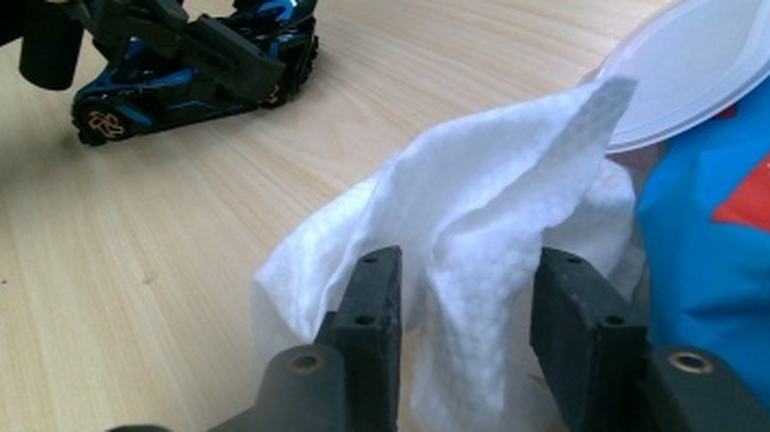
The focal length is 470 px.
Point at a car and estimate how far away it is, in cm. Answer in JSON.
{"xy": [173, 82], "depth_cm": 23.0}
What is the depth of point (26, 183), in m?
0.245
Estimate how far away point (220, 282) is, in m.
0.168
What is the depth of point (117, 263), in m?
0.187
